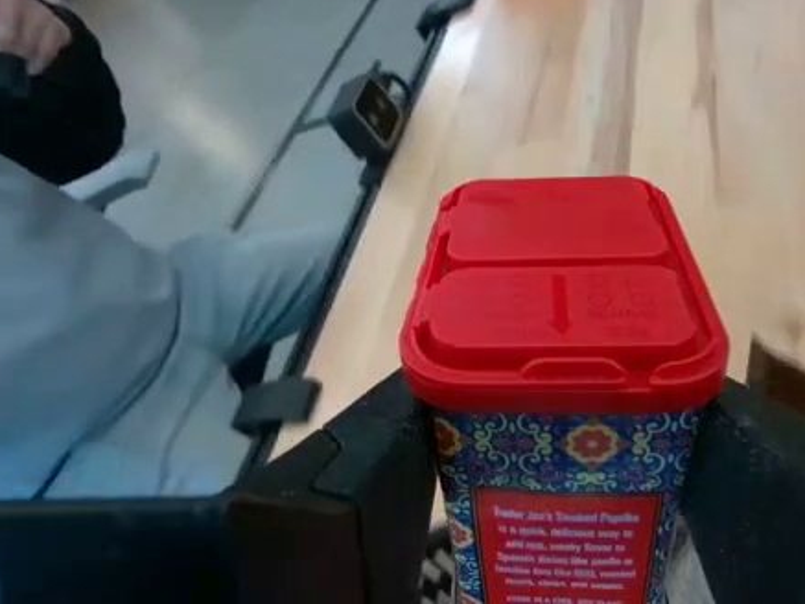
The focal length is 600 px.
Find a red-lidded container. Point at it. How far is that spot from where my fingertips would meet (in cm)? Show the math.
Where the fingertips would meet: at (546, 377), depth ≈ 10.9 cm
Red-lidded container: at (564, 345), depth ≈ 7.8 cm
Ahead = object depth − fingertip depth = 7.8 − 10.9 = -3.1 cm
Right of the fingertips ≈ -0.1 cm
Down from the fingertips ≈ -0.9 cm
Total distance = √(ahead² + right² + down²) = √((-3.1)² + (-0.1)² + (-0.9)²) = 3.2 cm
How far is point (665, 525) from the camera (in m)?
0.092
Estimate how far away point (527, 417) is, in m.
0.081
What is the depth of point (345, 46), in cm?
293.0
